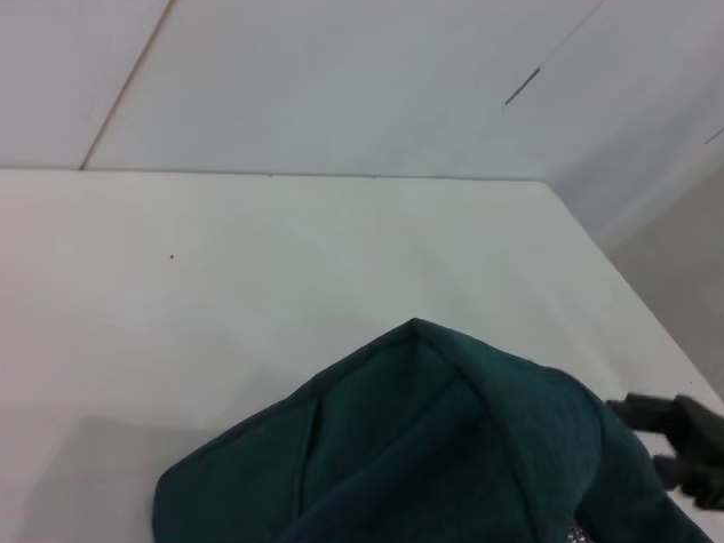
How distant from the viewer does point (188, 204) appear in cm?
45.9

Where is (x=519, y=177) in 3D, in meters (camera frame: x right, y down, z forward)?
(0.189, -0.113, 0.840)

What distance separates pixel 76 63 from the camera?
13.64 inches

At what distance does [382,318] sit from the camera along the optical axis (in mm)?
516

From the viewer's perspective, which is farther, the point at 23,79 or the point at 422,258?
the point at 422,258

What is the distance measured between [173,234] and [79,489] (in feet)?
0.580

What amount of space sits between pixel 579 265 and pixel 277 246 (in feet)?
1.511

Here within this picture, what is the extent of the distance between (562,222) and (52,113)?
65.5 cm

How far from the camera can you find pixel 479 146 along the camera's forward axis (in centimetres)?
69.0

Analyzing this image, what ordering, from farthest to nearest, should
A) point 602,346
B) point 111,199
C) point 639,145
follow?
point 639,145 > point 602,346 > point 111,199

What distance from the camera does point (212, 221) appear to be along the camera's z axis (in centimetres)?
46.3

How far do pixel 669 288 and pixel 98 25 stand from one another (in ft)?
4.408

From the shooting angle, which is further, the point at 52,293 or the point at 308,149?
the point at 308,149

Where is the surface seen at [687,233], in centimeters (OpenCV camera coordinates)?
(65.1, -7.5, 141.1)

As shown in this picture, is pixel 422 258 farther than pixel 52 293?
Yes

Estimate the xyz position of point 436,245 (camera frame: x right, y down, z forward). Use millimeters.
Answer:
(68, -24, 639)

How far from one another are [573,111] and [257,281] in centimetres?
43.2

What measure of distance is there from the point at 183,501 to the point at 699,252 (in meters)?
1.330

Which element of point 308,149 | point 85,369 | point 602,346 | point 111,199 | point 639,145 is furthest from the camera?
point 639,145

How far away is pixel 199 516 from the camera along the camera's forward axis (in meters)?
0.295

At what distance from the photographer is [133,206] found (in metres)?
0.426

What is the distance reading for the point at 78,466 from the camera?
305mm

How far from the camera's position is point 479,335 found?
0.590 metres
